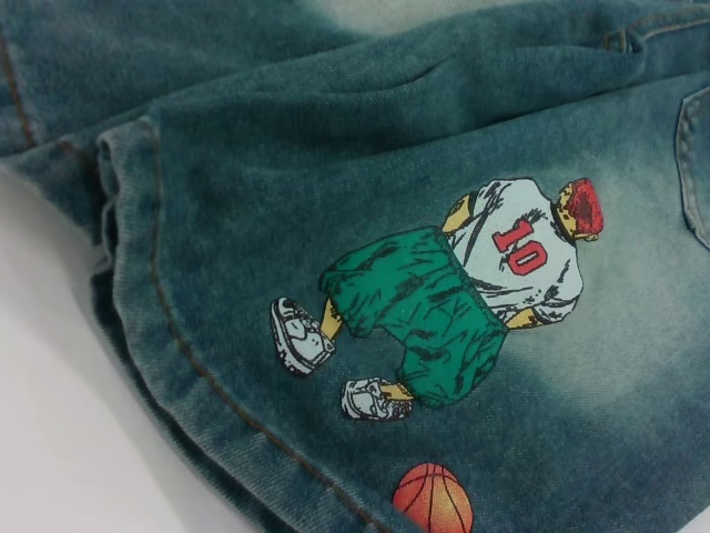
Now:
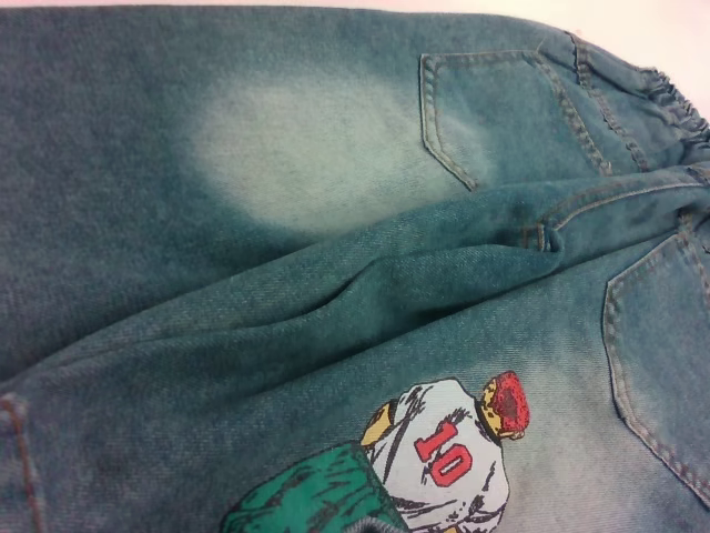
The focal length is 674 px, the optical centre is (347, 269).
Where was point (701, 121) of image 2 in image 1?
out of view
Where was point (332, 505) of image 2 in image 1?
[417, 278]
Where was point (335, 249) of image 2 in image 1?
[417, 33]
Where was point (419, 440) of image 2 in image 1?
[497, 233]
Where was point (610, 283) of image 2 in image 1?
[686, 101]
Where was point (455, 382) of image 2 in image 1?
[532, 183]
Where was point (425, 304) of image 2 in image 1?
[503, 104]
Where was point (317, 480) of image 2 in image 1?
[403, 254]
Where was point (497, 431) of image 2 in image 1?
[572, 232]
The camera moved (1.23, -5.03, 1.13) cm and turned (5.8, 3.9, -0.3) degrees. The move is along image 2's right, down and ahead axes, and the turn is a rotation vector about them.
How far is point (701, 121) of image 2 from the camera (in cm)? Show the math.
Same point in image 1: out of view, so can't triangulate
Depth by eye: about 48.6 cm
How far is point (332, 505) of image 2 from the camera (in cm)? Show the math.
Same point in image 1: (417, 278)
Lens distortion: small
Without the rotation = (417, 278) rotated by (-5.8, -3.9, 0.3) degrees = (371, 347)
Disparity in y = 347 - 505 = -158 px
Pixels from centre = 347 - 269 = 78 px
Depth = (focal length * move down - pixels from centre * move ahead) / disparity = (674 * (-5.03) - 78 * 1.13) / (-158) = (-3390.22 - 88.14) / (-158) = -3478.36 / (-158) = 22.0 cm
